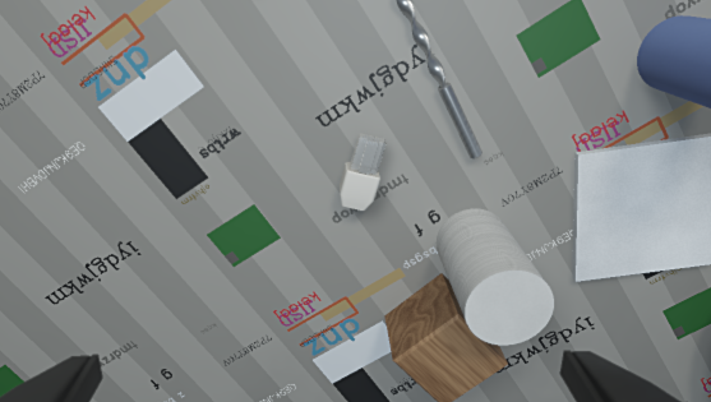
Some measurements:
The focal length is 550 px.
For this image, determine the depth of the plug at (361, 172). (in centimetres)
23.6 centimetres
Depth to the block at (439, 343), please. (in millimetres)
243 millimetres
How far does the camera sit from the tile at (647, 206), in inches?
10.2 inches
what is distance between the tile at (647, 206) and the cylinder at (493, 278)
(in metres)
0.100 metres
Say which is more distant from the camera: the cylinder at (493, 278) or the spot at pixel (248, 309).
The spot at pixel (248, 309)
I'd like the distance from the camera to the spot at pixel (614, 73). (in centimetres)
23.8 centimetres
